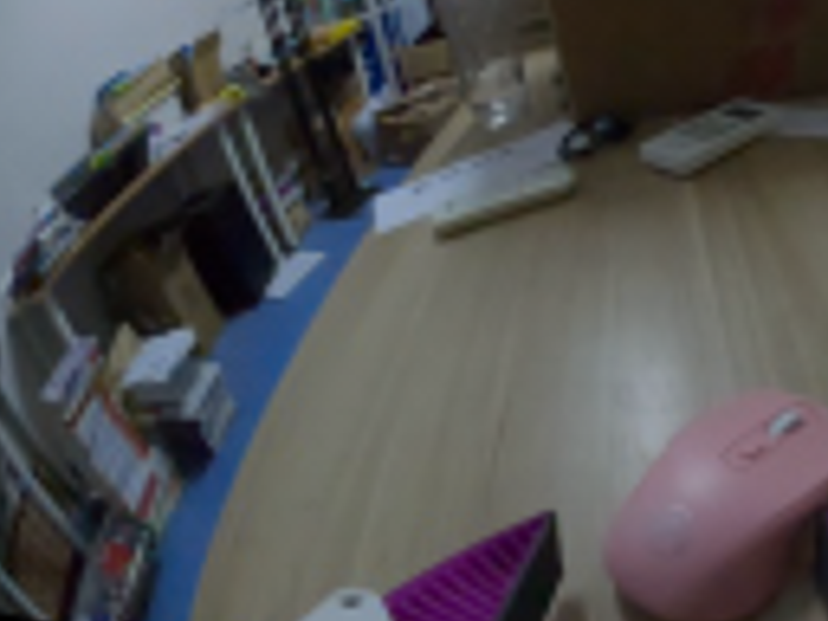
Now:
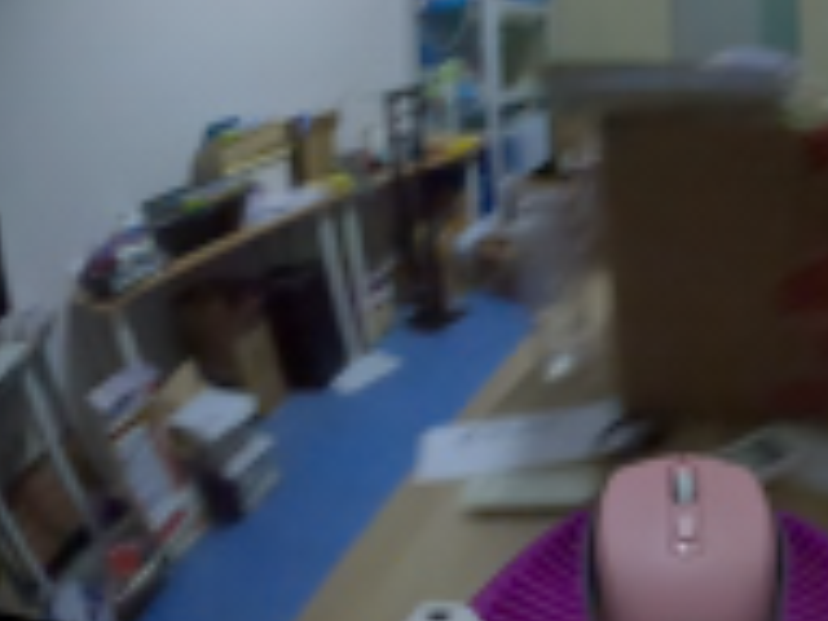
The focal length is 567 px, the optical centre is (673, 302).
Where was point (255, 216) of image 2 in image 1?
[157, 152]
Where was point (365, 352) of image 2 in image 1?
[289, 255]
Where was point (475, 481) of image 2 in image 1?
[439, 211]
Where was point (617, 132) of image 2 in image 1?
out of view
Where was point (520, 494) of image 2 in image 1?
[492, 200]
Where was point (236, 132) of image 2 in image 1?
[125, 84]
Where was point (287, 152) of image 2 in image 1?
[176, 85]
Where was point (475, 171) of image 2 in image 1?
[361, 52]
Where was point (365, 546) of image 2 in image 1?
[330, 307]
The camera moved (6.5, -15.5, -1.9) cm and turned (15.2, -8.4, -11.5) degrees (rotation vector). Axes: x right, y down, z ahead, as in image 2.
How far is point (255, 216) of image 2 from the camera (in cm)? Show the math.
Same point in image 1: (157, 152)
Lens distortion: too large to triangulate
Depth by eye ≈ 170.5 cm
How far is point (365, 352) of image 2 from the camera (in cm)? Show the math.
Same point in image 1: (289, 255)
Lens distortion: too large to triangulate
Depth by eye ≈ 231.0 cm
